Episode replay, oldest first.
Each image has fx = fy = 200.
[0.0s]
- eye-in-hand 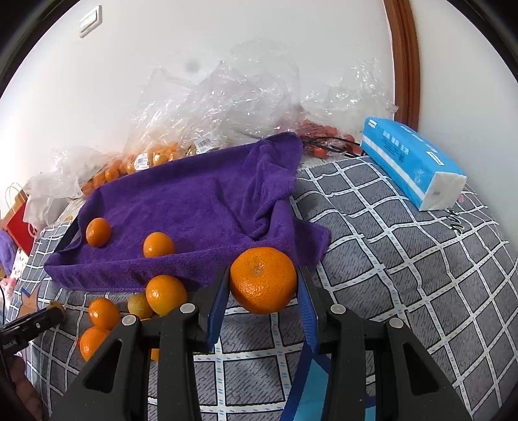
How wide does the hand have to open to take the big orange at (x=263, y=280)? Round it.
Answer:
Approximately 0.04 m
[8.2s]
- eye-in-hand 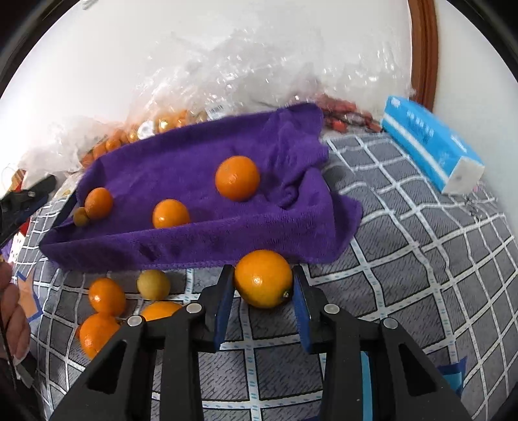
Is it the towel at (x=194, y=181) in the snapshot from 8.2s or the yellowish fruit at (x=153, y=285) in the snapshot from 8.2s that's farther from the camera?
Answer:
The towel
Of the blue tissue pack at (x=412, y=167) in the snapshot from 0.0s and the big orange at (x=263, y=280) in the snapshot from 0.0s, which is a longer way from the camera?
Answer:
The blue tissue pack
